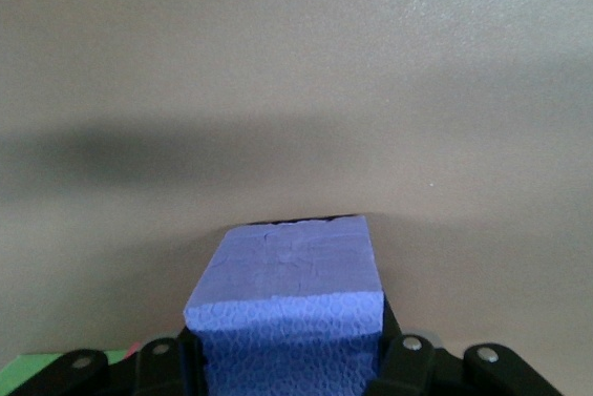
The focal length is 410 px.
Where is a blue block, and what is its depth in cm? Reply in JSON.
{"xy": [283, 310], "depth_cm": 11.4}
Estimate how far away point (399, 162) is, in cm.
17.5
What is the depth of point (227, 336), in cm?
11.6
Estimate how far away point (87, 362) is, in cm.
10.3
